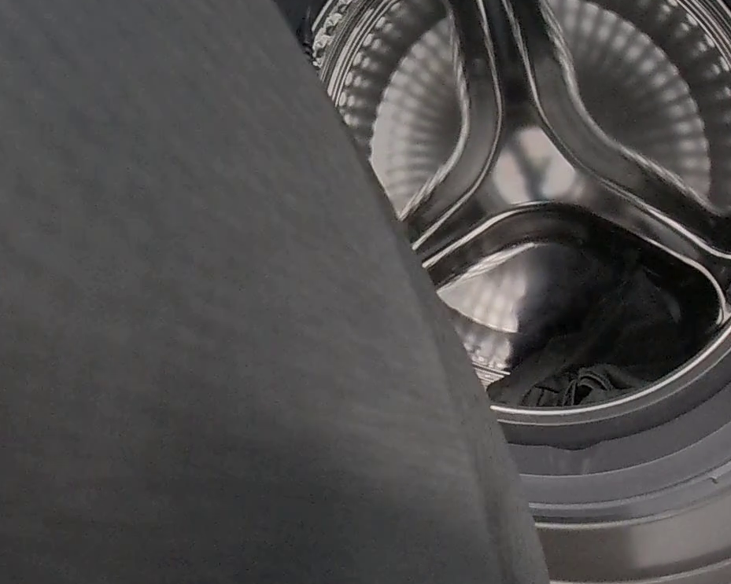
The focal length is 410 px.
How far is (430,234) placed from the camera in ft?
1.578

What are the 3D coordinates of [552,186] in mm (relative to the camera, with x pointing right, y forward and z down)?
(187, 410, -107)

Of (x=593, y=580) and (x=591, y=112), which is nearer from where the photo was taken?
(x=593, y=580)

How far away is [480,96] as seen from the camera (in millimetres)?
412

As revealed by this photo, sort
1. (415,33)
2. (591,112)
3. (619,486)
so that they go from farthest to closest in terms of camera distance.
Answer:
1. (415,33)
2. (591,112)
3. (619,486)

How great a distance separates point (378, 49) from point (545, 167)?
231mm

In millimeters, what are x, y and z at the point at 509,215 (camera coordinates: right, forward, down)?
(151, 438, -81)

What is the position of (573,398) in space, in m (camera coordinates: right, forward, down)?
(0.162, 0.302, 0.074)

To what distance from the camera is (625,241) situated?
39.9 cm

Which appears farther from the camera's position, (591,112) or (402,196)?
(402,196)

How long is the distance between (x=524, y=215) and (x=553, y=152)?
70 mm

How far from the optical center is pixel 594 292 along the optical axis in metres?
0.432

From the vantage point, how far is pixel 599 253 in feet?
1.368

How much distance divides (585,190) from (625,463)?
0.295 meters

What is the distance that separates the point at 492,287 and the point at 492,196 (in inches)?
4.04

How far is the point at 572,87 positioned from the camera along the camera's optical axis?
37.7 centimetres

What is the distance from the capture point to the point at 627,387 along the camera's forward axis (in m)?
0.279

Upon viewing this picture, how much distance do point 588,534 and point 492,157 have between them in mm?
344

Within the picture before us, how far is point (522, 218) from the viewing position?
1.422ft

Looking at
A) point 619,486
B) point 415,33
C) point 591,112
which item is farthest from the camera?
point 415,33

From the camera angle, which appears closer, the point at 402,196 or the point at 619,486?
the point at 619,486

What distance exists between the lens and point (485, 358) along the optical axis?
49.8cm

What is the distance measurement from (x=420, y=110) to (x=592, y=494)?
0.413 m
